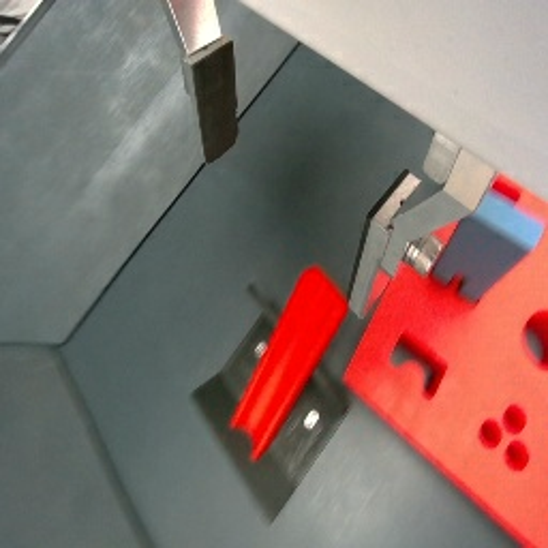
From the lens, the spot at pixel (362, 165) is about 39.0 cm away.
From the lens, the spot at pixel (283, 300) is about 37.7 cm away.
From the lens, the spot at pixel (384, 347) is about 29.4 cm away.
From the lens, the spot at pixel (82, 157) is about 39.4 cm away.
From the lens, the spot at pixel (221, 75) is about 13.3 cm away.
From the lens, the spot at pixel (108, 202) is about 41.0 cm away.
